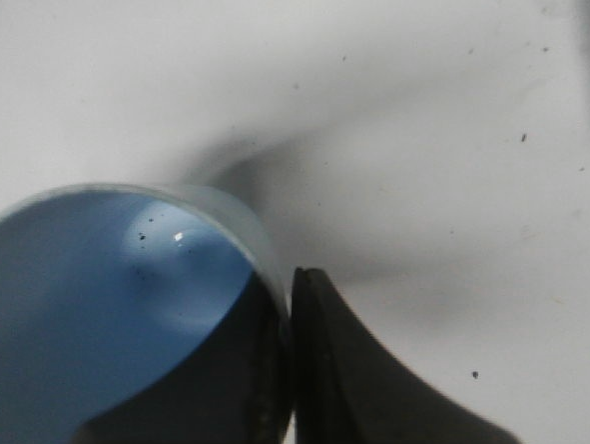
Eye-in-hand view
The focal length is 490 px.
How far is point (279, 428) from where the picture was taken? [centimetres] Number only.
7.2
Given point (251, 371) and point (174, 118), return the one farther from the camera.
point (174, 118)
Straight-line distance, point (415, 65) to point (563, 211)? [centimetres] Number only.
7.9
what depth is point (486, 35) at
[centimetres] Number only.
17.5
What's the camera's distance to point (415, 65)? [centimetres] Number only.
17.8
